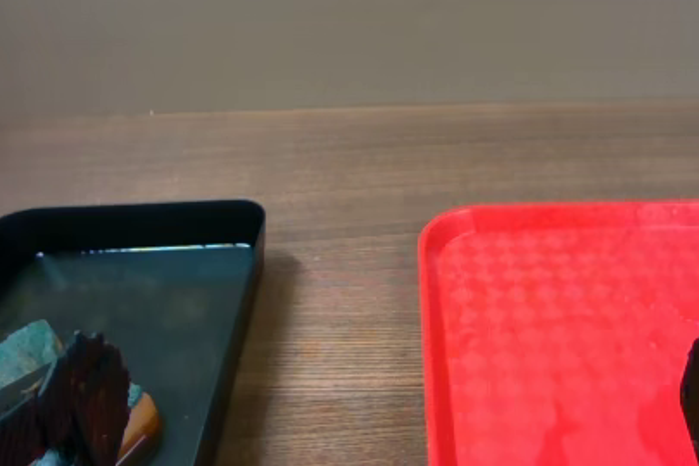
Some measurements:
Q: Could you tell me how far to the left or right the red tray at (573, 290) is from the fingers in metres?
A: Right 0.11 metres.
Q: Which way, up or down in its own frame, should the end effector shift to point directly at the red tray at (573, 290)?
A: Down.
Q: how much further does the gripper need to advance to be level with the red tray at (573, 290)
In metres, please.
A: 0.21 metres.
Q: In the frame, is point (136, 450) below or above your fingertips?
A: Below.
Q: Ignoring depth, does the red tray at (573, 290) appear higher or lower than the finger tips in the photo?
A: Higher.
